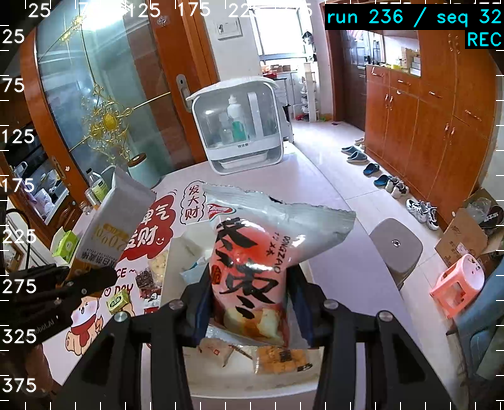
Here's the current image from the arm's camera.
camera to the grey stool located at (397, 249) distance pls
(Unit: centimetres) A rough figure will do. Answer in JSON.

{"answer_cm": 63}

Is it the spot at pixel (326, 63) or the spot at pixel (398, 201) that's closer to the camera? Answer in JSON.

{"answer": "spot at pixel (398, 201)"}

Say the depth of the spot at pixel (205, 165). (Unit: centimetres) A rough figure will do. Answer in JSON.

{"answer_cm": 73}

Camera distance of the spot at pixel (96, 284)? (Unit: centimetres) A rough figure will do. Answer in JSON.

{"answer_cm": 11}

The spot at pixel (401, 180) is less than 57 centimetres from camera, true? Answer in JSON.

{"answer": false}

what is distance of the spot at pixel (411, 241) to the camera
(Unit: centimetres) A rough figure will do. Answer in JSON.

{"answer_cm": 63}

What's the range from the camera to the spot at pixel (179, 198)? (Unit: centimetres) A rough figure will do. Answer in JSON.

{"answer_cm": 61}

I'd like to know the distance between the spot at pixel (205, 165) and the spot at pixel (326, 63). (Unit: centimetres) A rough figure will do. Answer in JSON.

{"answer_cm": 287}

